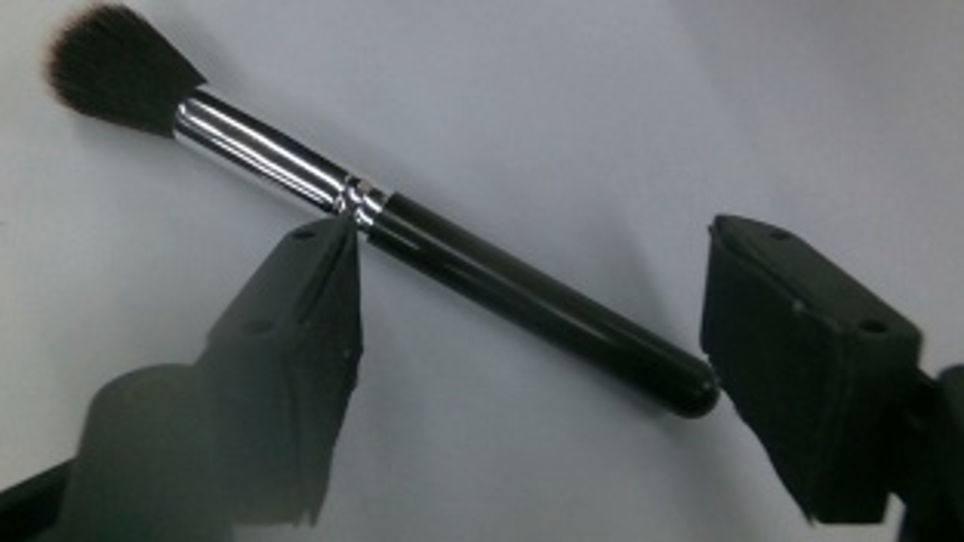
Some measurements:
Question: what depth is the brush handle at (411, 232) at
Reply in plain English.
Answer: I'd estimate 13.2 centimeters.

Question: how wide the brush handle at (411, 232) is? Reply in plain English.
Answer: About 1.0 centimeters.

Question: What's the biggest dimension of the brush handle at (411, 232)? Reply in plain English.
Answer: Somewhere around 7.4 centimeters.

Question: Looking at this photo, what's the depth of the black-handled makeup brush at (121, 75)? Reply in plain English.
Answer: The camera is 13.4 centimeters from the black-handled makeup brush at (121, 75).

